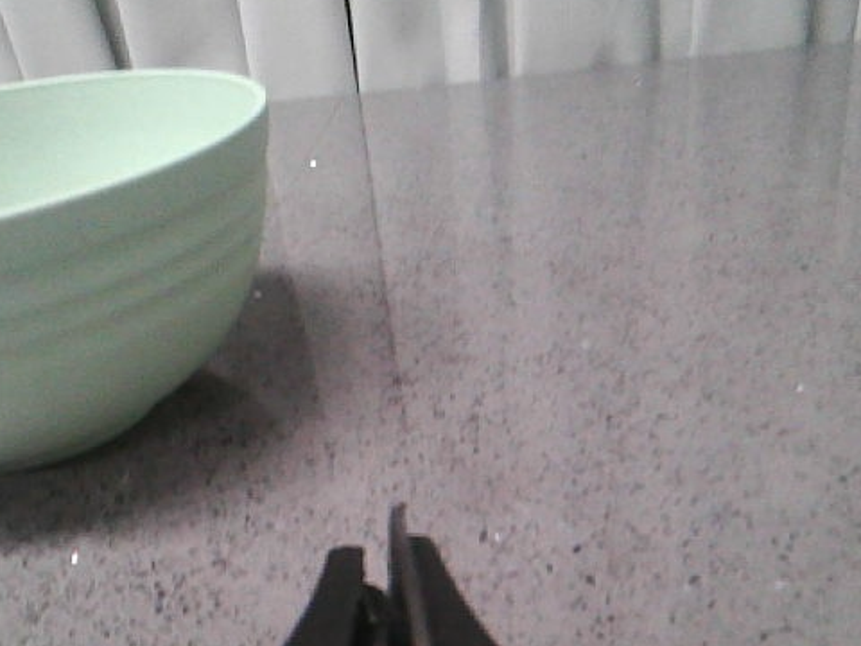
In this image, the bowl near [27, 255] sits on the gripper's left.
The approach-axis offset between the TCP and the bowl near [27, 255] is 0.10 meters.
